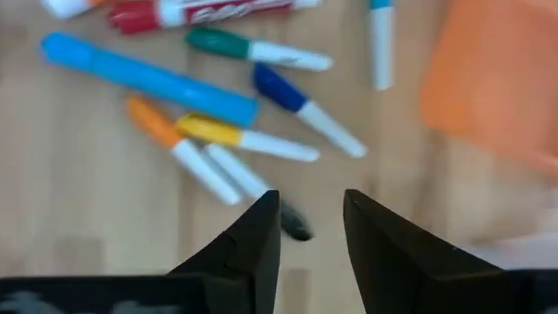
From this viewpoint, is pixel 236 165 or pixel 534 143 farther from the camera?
pixel 534 143

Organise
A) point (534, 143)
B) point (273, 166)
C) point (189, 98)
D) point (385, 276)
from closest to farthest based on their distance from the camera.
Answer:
point (385, 276)
point (189, 98)
point (273, 166)
point (534, 143)

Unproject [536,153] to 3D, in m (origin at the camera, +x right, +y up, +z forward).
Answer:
(0.193, 0.003, 0.236)

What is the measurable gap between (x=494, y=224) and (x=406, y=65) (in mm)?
136

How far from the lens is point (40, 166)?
19.1 centimetres

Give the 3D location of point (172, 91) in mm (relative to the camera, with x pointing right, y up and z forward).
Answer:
(-60, 37, 184)

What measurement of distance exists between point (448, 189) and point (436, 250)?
185 mm

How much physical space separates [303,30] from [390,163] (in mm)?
106

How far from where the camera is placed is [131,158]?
198 millimetres

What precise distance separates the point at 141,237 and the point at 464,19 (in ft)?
0.847

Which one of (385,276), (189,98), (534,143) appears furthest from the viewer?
(534,143)

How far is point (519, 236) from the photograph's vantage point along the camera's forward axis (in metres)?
0.240

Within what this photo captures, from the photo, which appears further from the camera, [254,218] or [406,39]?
[406,39]

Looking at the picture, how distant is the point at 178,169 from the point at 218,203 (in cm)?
3.3

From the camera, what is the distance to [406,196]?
0.739ft

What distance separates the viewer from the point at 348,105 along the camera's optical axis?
0.700 feet

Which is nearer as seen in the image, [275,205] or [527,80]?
[275,205]

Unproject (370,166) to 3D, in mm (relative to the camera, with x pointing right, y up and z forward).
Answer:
(62, -6, 220)

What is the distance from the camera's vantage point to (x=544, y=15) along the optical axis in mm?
227

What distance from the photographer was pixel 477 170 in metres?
0.231

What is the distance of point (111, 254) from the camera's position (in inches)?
7.93

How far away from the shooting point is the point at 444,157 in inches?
8.91

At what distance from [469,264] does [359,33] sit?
0.592 ft
